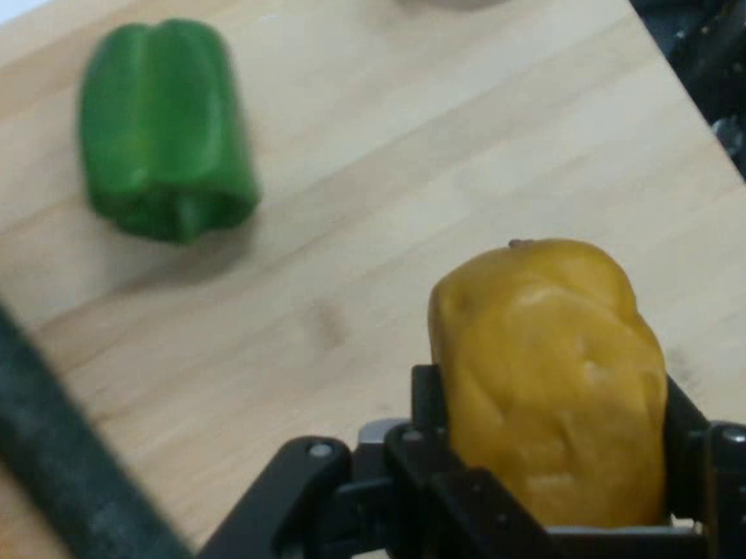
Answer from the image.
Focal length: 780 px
Between the potato and the pepper, the one that lies farther from the camera is the pepper.
The 3D distance between the potato seen at (552,383) and the pepper seen at (165,130) comes to 211mm.
From the image, the width of the pepper is estimated at 64mm.
Measured end to end, the pepper is approximately 91mm.
